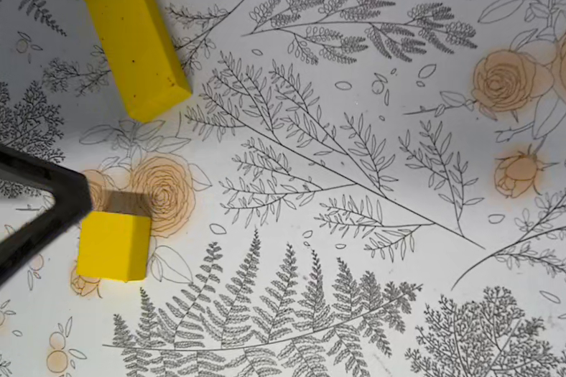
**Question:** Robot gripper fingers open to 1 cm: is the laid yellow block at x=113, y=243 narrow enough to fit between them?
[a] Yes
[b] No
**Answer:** b

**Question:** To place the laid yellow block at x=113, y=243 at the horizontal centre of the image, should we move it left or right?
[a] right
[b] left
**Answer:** a

